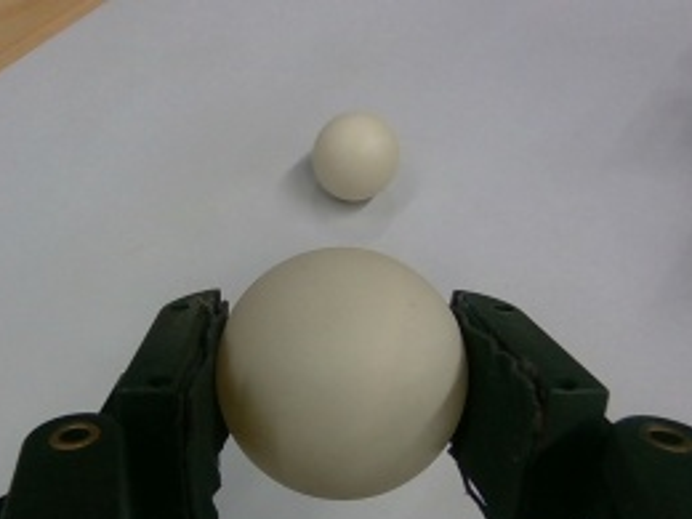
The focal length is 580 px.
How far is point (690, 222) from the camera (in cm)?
28.0
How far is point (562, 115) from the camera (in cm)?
31.0
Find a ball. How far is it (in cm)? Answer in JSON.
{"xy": [355, 158], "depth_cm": 25.3}
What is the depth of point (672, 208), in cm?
28.3
